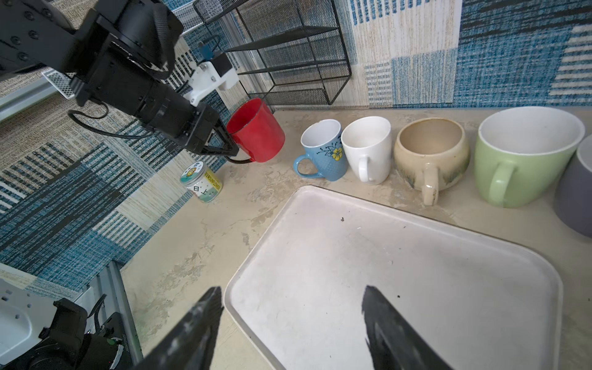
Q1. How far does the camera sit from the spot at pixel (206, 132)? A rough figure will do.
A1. 12 inches

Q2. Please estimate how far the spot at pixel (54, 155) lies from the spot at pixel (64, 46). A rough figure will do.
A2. 19 inches

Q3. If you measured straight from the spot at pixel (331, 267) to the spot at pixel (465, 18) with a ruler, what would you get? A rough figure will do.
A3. 19 inches

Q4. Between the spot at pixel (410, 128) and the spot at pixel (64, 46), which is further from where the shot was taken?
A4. the spot at pixel (410, 128)

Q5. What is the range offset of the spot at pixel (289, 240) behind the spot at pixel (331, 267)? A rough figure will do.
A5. 3 inches

